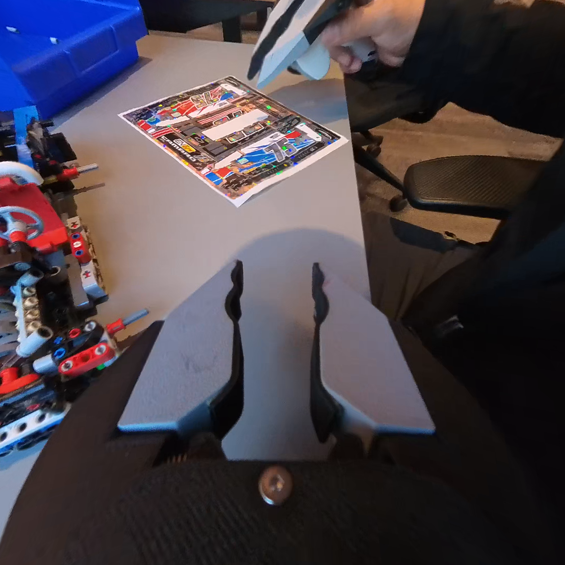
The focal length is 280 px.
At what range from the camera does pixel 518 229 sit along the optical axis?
0.678 ft

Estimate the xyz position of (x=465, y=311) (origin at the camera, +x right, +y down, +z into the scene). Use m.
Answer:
(0.140, 0.023, 0.216)

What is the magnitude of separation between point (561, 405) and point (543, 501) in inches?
1.90

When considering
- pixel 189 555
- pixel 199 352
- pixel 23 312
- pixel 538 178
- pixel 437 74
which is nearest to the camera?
pixel 189 555

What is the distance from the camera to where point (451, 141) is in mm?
1594

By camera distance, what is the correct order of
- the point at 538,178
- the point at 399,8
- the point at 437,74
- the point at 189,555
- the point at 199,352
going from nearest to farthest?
the point at 189,555
the point at 199,352
the point at 538,178
the point at 399,8
the point at 437,74

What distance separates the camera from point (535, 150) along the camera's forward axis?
1.585m

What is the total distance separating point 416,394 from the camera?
0.229 ft

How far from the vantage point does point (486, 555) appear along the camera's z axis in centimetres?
4.1

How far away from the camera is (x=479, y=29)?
0.920ft

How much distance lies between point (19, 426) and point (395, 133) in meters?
1.887

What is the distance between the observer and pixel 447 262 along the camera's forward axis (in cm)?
33.3

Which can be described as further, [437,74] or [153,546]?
[437,74]

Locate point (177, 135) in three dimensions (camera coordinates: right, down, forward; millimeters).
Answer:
(-112, -155, 300)

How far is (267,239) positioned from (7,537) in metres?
0.202

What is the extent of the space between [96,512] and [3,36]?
25.31 inches

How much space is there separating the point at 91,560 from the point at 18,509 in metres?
0.022

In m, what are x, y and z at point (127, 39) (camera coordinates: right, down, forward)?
(-0.191, -0.298, 0.350)

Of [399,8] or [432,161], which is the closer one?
[399,8]

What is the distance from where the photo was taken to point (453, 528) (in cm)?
4.4

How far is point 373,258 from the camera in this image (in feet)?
1.127

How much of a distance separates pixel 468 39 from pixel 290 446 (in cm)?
39.8

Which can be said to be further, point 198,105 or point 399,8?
point 198,105
